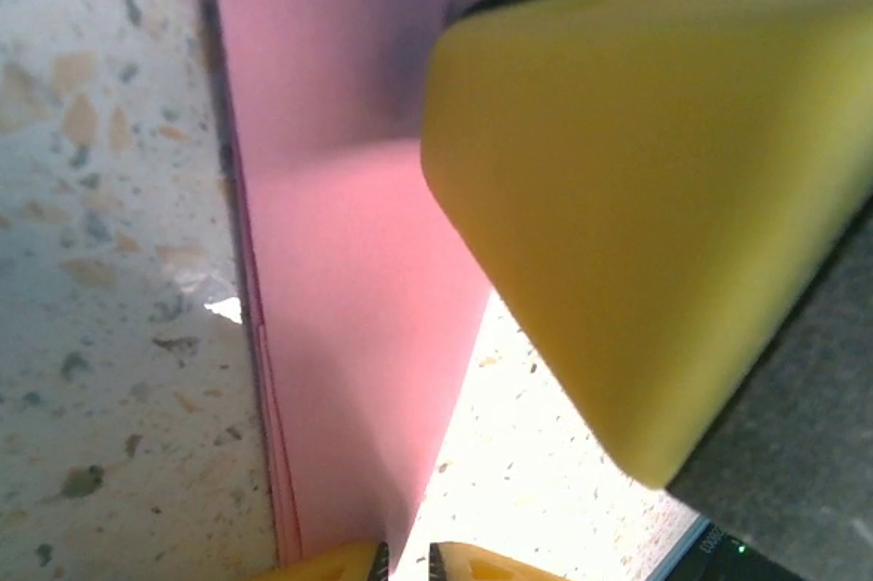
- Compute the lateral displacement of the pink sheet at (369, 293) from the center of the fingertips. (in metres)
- left: 0.005 m
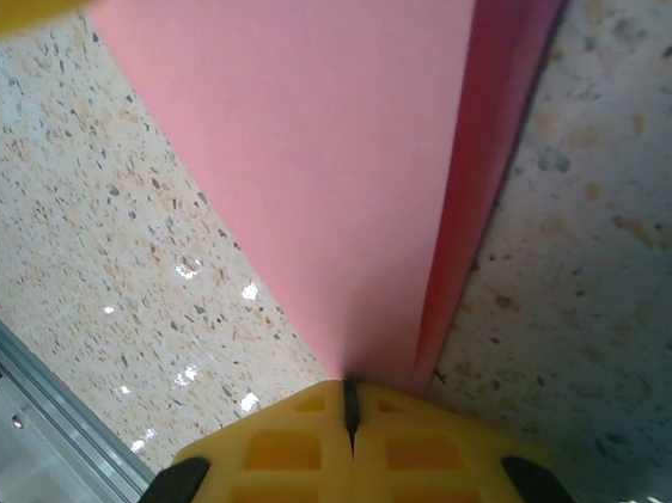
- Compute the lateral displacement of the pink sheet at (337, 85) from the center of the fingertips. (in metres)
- left: 0.003 m
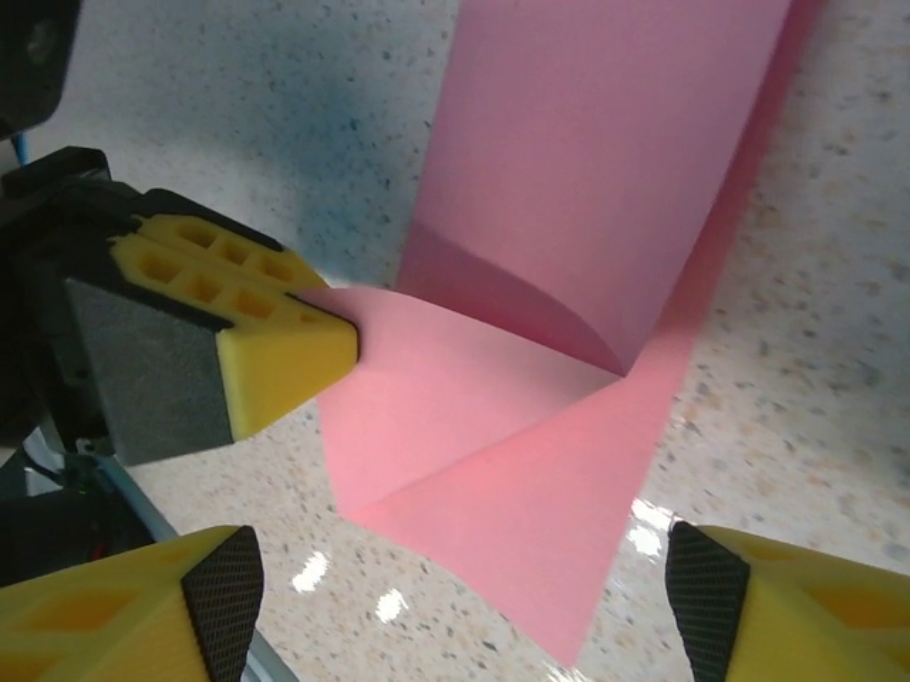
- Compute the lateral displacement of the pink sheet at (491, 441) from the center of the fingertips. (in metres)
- right: 0.008 m
